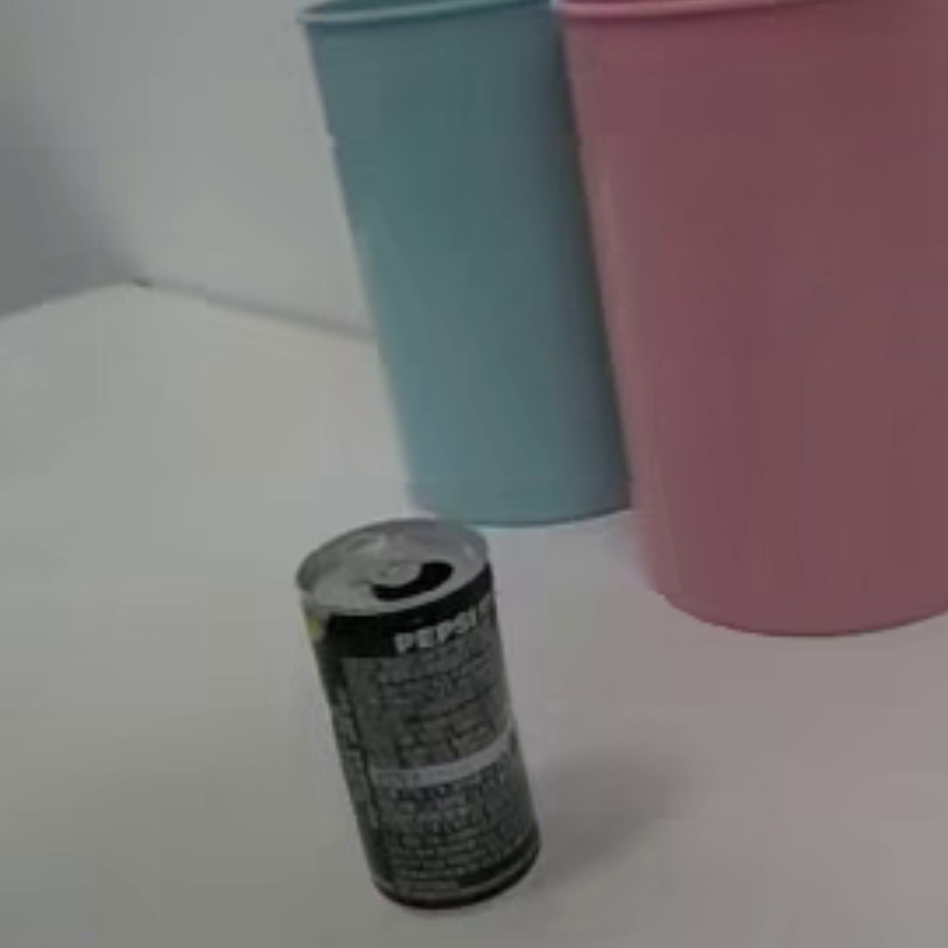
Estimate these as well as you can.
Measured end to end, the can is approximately 11.3 cm.
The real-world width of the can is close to 4.9 cm.
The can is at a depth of 36.6 cm.
